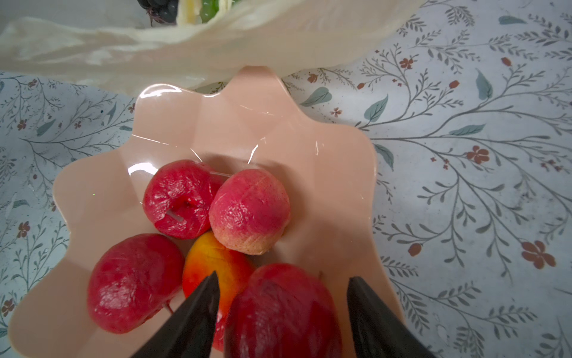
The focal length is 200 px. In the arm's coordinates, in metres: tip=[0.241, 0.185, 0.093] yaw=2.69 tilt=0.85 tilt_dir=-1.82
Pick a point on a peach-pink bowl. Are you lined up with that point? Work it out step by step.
Peach-pink bowl: at (239, 128)
Spot straight below the gripper: (305, 275)
Gap right in the image ≈ -0.055 m
Gap up in the image ≈ 0.118 m
Image right, in the arm's axes = (cos(yaw), sin(yaw)) = (cos(2.69), sin(2.69)) = (-0.900, 0.436)
Image up, in the arm's axes = (-sin(yaw), cos(yaw)) = (-0.436, -0.900)
Move = gap right × image right + gap up × image up = -0.055 × (-0.900, 0.436) + 0.118 × (-0.436, -0.900) = (-0.002, -0.130) m
Target = tip + move = (0.241, 0.185) + (-0.002, -0.130) = (0.239, 0.055) m
Distance to move = √((-0.002)² + (-0.130)²) = 0.130 m
Lined up (within 0.02 m)? 0.130 ≥ 0.02, so no
